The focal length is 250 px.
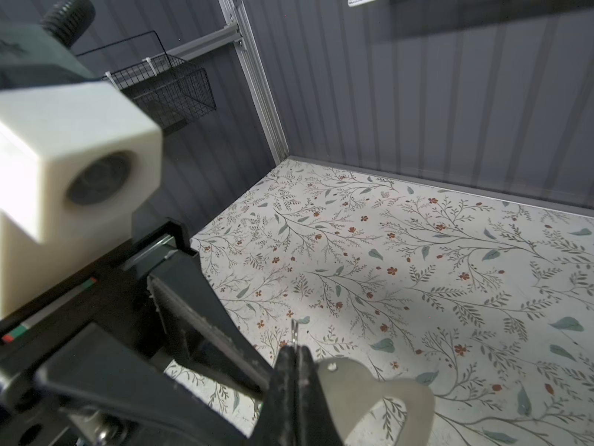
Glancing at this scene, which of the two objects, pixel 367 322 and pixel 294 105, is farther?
pixel 294 105

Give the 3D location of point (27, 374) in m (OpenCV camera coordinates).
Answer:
(-0.086, 0.045, 0.080)

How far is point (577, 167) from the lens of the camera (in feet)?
1.372

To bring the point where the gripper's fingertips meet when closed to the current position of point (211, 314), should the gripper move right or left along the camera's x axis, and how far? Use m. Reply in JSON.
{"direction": "left", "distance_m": 0.037}

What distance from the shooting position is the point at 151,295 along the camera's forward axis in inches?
4.67

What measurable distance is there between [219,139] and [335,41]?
1.322 ft

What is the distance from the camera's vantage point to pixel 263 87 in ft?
2.566

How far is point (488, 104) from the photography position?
444 millimetres

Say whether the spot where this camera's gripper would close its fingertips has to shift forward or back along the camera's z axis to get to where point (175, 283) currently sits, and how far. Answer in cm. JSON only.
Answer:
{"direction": "forward", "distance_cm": 1.8}

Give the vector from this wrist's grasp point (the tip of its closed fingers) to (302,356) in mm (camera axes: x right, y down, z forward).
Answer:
(3, -6, -10)

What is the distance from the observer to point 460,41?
1.367 ft

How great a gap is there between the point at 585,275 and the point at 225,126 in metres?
0.816

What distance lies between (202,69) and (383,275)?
503mm

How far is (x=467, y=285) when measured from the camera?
39.0cm

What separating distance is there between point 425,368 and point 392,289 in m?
0.117

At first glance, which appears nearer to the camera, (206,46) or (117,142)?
(117,142)

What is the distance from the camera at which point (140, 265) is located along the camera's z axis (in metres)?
0.119

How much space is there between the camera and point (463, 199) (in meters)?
0.510

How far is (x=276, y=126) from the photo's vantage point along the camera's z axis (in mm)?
861

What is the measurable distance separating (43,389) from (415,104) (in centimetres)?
62.5

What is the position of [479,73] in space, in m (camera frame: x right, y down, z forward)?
(0.314, -0.240, 0.425)

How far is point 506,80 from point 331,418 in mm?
549

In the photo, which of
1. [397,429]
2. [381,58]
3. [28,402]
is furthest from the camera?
[381,58]

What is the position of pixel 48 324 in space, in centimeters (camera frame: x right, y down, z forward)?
(-9.0, 3.4, 9.1)

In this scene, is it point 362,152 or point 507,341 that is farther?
point 362,152

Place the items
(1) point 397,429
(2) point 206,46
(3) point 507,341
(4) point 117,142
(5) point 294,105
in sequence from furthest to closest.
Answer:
(5) point 294,105 → (2) point 206,46 → (3) point 507,341 → (1) point 397,429 → (4) point 117,142

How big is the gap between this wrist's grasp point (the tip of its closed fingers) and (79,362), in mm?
72
